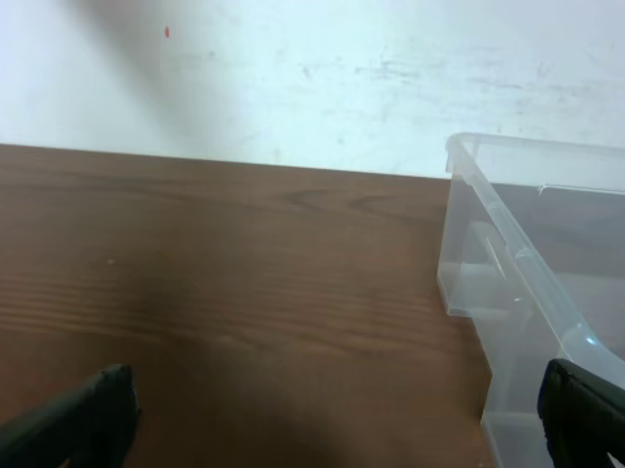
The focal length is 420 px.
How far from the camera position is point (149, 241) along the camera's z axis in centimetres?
43.1

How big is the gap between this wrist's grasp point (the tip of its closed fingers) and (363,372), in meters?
0.222

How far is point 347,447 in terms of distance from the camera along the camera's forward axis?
25.5 centimetres

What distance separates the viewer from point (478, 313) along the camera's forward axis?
33.8cm

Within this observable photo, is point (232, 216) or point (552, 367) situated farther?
point (232, 216)

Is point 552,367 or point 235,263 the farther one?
point 235,263

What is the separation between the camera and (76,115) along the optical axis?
1.923ft

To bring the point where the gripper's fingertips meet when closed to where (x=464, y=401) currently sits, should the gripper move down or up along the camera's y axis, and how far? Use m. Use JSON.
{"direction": "down", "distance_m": 0.082}

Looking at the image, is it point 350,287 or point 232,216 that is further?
point 232,216

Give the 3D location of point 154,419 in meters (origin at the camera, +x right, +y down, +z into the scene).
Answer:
(-0.098, 0.115, 0.265)

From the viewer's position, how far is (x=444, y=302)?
37.4cm

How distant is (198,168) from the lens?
0.585 m

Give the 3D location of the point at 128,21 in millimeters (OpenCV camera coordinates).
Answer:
(-224, -259, 521)

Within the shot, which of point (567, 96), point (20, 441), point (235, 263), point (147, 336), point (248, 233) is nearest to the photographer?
point (20, 441)

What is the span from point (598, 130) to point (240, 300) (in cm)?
52.2

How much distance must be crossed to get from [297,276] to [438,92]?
0.316 meters

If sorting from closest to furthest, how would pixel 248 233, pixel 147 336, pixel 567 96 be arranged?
pixel 147 336 → pixel 248 233 → pixel 567 96

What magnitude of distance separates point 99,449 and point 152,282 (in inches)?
12.00

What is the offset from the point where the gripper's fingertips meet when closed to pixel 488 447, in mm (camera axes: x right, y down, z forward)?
(107, 100, 162)

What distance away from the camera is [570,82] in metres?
0.520

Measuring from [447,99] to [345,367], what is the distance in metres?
0.388

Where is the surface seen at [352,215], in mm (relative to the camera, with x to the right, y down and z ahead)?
(48, -22, 501)

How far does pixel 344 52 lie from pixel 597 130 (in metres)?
0.355

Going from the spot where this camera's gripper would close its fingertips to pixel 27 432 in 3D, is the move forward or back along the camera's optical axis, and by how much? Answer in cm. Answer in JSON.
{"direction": "back", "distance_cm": 2.7}

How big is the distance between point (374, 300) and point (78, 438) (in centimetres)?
30.8

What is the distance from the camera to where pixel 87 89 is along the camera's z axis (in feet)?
1.861

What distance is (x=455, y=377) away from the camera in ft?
0.999
